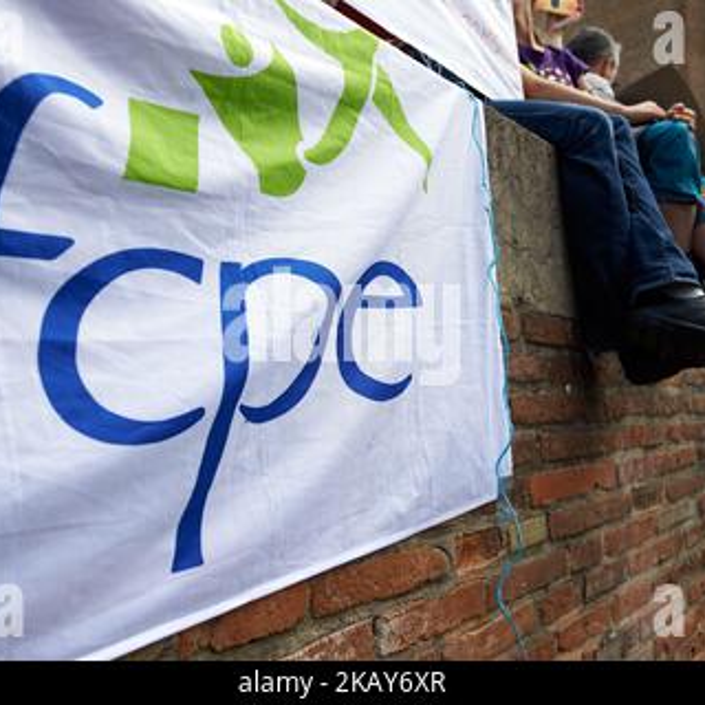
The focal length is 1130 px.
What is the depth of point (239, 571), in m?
1.400
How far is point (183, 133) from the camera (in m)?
1.389
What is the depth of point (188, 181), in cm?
138.6
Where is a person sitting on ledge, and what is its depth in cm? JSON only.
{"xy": [690, 199], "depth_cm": 227.0}
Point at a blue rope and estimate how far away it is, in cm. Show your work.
Location: (507, 393)
Opposite edges: (472, 98), (521, 657)
Span in the image = √((521 - 472)² + (657 - 98)²) = 561 px
Real span ≈ 94.8 cm
Distance = focal length × real span / span in the image = 1130 × 94.8 / 561 = 191.0 cm
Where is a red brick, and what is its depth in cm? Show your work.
Location: (377, 580)
Opposite edges: (311, 600), (446, 558)
Span in the image = √((446 - 311)² + (600 - 558)²) = 141 px
Real span ≈ 20.4 cm
Distance = focal length × real span / span in the image = 1130 × 20.4 / 141 = 163.5 cm
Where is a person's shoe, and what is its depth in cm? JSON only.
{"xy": [692, 338], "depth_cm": 193.3}
